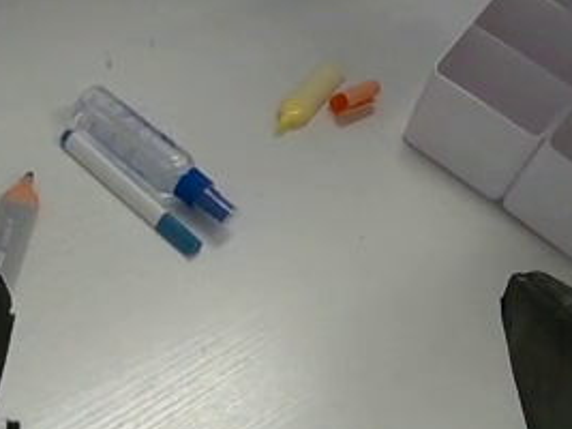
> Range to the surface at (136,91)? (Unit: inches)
23.7 in
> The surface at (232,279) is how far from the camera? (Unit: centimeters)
52.0 cm
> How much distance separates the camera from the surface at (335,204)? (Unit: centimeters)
58.6 cm
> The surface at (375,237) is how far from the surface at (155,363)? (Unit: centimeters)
18.5 cm
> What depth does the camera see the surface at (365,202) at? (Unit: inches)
23.4 in
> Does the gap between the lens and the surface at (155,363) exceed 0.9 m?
no
